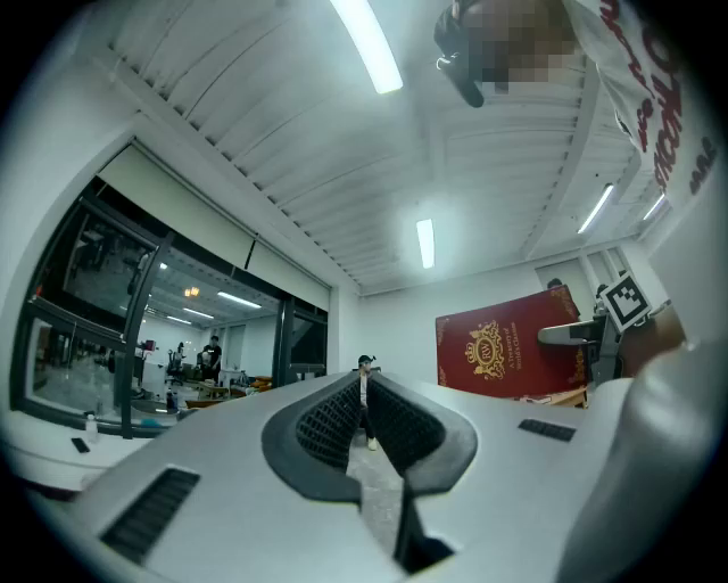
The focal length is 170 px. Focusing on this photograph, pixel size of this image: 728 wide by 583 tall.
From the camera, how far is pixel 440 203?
2000 millimetres

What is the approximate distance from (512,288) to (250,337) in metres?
7.712

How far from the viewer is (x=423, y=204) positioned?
80.06 inches

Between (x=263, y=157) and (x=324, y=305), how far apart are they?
8.098ft

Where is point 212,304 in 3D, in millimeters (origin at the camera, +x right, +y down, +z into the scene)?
(-4901, 527, 4713)

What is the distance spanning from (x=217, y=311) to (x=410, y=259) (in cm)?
625.1

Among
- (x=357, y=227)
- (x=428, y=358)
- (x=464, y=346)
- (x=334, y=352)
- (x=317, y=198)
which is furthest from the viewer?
(x=428, y=358)

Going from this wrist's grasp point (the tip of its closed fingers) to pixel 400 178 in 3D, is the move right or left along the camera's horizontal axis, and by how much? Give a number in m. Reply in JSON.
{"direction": "right", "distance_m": 0.454}

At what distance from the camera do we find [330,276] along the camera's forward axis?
10.158 ft

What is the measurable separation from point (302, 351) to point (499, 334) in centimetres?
270.1

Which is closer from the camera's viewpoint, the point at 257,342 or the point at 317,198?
the point at 317,198

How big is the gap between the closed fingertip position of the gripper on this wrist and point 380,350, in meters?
3.789

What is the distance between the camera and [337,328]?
3060 mm

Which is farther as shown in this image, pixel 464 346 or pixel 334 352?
pixel 334 352

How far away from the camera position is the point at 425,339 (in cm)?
336.6

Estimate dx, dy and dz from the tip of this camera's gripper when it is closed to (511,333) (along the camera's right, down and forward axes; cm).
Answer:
(23.9, 1.9, 11.2)

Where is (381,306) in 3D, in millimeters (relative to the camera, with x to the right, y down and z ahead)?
(522, 425, 4006)

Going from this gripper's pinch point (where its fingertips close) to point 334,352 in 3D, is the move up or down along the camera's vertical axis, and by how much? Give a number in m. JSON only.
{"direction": "down", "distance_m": 1.060}

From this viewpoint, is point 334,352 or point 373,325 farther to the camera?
point 373,325

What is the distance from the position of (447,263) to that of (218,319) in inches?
296.48

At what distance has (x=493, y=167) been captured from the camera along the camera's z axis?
4.751 feet

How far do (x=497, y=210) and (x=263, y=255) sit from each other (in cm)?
335.2

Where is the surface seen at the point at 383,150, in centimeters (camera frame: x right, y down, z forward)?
(24.0, -134.8, 141.1)

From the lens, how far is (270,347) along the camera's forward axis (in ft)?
16.334

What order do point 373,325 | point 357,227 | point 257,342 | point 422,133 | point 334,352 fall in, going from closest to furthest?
point 422,133
point 357,227
point 334,352
point 373,325
point 257,342

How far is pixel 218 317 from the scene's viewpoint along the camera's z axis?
208.48 inches

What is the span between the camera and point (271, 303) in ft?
15.954
